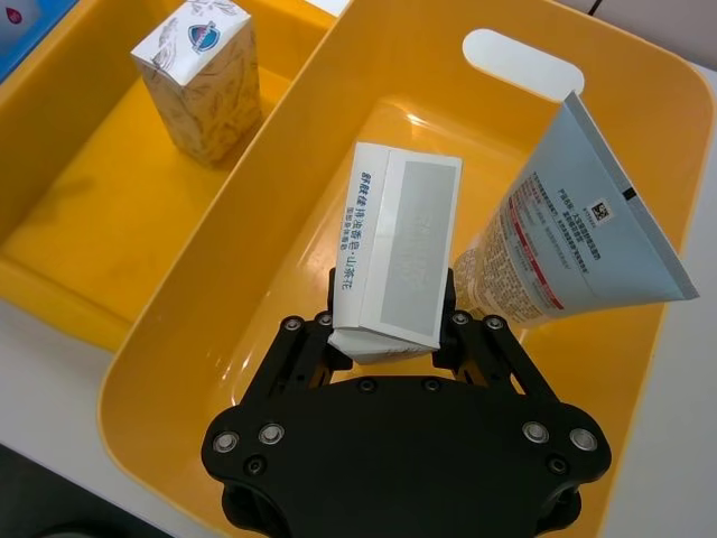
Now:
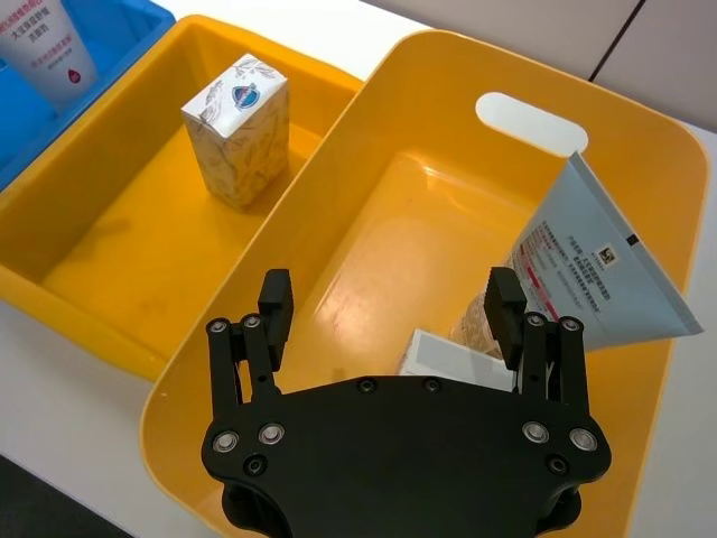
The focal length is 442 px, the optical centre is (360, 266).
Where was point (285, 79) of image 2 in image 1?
[248, 15]
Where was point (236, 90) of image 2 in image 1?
[193, 29]
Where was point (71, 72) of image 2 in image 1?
[9, 11]
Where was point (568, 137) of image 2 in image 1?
[562, 79]
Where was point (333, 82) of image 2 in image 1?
[305, 20]
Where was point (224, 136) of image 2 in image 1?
[181, 83]
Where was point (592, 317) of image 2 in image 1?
[580, 279]
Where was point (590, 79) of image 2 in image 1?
[591, 12]
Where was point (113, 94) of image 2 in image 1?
[57, 36]
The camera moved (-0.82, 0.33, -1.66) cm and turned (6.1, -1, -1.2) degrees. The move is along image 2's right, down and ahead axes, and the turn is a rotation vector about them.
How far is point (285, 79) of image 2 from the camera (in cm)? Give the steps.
Same point in image 1: (248, 15)
Lens distortion: small
Corrected for the turn = (248, 15) rotated by (-6.1, 1, 1.2) degrees = (266, 73)
Disparity in x = 266 - 285 = -19 px
Pixels from centre = 266 - 360 = -94 px
Depth = (focal length × move right - pixels from centre × move ahead) / disparity = (442 × (-0.82) - (-94) × (-1.66)) / (-19) = (-362.44 - 156.04) / (-19) = -518.48 / (-19) = 27.3 cm
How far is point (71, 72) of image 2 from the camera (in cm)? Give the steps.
Same point in image 1: (9, 11)
Lens distortion: small
Corrected for the turn = (9, 11) rotated by (-6.1, 1, 1.2) degrees = (44, 67)
Disparity in x = 44 - 71 = -27 px
Pixels from centre = 44 - 360 = -316 px
Depth = (focal length × move right - pixels from centre × move ahead) / disparity = (442 × (-0.82) - (-316) × (-1.66)) / (-27) = (-362.44 - 524.56) / (-27) = -887 / (-27) = 32.9 cm
